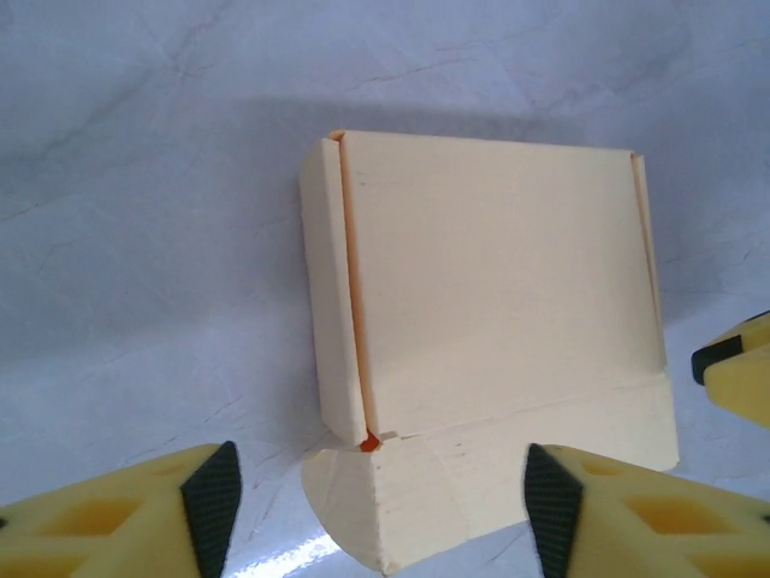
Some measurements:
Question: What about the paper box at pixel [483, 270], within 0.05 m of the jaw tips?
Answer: no

